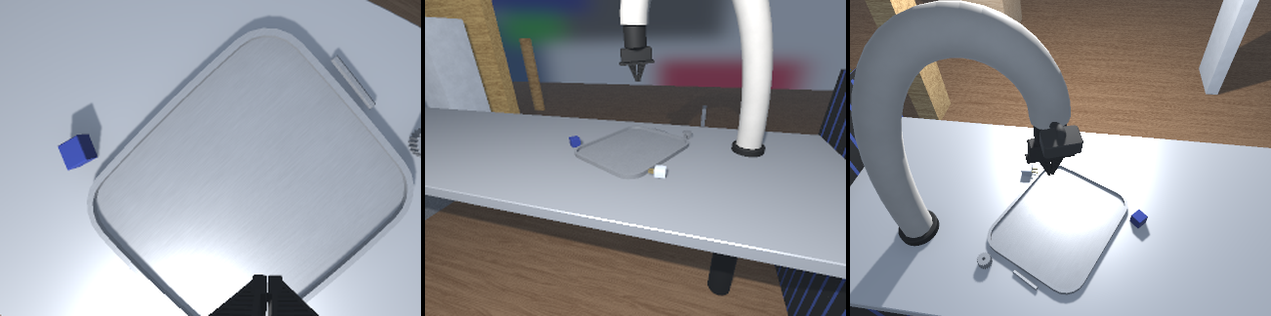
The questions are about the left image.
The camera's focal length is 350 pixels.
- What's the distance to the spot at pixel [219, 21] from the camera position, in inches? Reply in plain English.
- Looks like 13.5 inches.
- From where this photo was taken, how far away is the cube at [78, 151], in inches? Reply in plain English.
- About 13.9 inches from the camera.
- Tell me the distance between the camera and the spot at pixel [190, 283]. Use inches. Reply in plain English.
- Roughly 14.9 inches.
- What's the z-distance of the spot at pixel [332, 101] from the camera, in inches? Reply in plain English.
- 13.1 inches from the camera.
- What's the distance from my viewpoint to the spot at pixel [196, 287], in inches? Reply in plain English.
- The depth is 14.9 inches.
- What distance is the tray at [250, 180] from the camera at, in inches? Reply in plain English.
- Close to 13.9 inches.
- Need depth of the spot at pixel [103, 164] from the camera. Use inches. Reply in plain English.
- Its depth is about 14.9 inches.
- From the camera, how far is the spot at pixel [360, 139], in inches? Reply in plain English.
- The depth is 13.1 inches.
